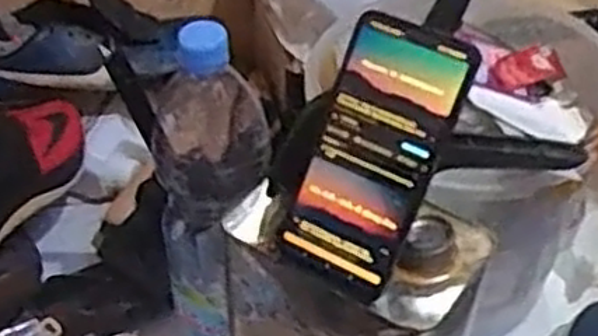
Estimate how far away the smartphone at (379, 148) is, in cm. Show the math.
Edges: (465, 0), (348, 293)
Physical span across the line of sight ≈ 19.5 cm
Span in pixels = √((465 - 348)² + (293 - 0)²) = 315 px
Focal length ≈ 940 px
Depth = focal length × physical span / span in pixels = 940 × 19.5 / 315 = 58.2 cm
